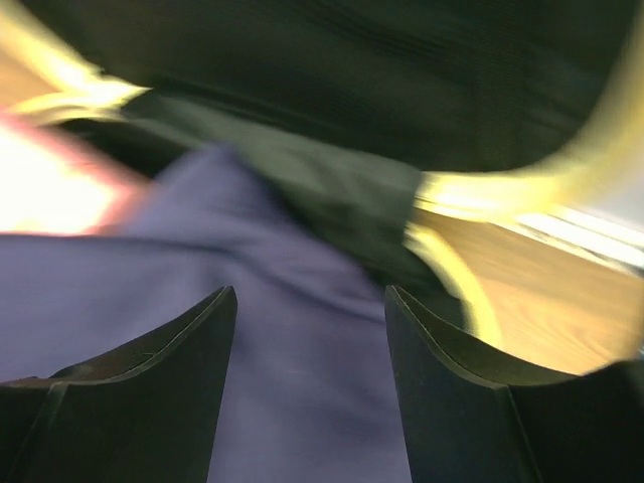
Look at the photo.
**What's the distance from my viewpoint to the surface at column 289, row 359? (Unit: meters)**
Around 0.207m

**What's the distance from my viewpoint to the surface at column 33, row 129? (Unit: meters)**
Around 0.263m

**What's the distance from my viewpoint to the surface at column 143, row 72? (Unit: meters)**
Around 0.294m

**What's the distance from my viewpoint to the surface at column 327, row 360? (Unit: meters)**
Around 0.205m

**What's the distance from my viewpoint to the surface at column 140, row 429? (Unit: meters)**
Around 0.072m

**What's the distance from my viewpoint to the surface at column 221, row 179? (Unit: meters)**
Around 0.239m

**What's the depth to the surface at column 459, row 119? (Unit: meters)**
Around 0.175m

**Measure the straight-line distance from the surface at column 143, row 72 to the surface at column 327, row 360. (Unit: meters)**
Around 0.251m

